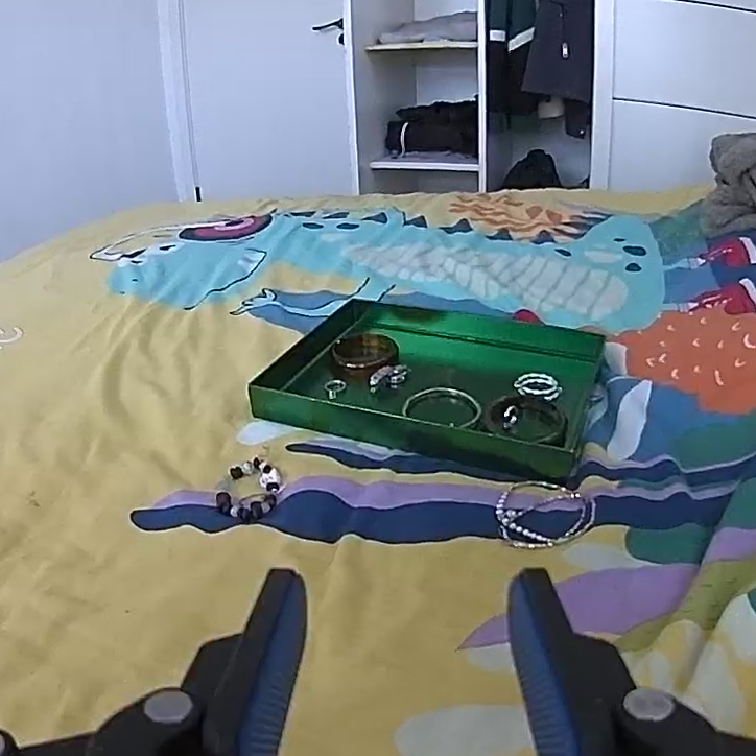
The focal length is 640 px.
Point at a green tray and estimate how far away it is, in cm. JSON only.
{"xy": [477, 354], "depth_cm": 69.0}
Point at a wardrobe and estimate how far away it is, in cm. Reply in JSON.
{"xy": [721, 62], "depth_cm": 135.7}
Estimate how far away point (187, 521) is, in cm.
48.0
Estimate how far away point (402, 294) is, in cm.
82.6
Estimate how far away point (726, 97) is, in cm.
140.3
